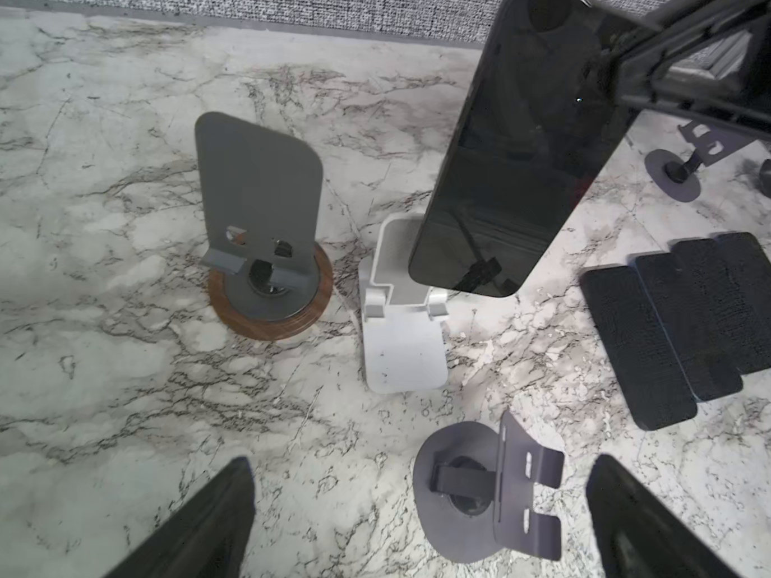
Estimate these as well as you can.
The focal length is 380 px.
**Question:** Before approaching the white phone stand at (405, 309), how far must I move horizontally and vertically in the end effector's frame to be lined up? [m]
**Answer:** To line the gripper up with the white phone stand at (405, 309) in its own frame, it should move 0.008 metres left and 0.088 metres down.

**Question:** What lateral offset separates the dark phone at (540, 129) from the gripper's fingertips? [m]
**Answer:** Roughly 0.055 metres right for the dark phone at (540, 129).

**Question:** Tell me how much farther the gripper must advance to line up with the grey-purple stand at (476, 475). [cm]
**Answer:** The grey-purple stand at (476, 475): 10.4 centimetres.

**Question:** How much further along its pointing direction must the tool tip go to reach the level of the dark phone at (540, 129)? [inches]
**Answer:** 4.4 inches from the fingertips.

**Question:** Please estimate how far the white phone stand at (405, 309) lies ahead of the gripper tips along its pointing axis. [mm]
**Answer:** Roughly 208 millimetres ahead of the tips.

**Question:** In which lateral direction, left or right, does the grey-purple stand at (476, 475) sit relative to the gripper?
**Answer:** Hmm, right.

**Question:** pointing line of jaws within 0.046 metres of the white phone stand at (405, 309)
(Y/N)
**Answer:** N.

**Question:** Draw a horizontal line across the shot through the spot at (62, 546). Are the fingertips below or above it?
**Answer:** In the shot, the fingertips are above the spot at (62, 546).

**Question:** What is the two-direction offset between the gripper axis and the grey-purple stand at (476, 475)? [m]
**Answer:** The alignment correction needed for the grey-purple stand at (476, 475) in the tool frame is 0.040 metres right and 0.144 metres down.

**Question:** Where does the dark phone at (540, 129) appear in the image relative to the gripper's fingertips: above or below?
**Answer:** In the image, the dark phone at (540, 129) is above the gripper's fingertips.

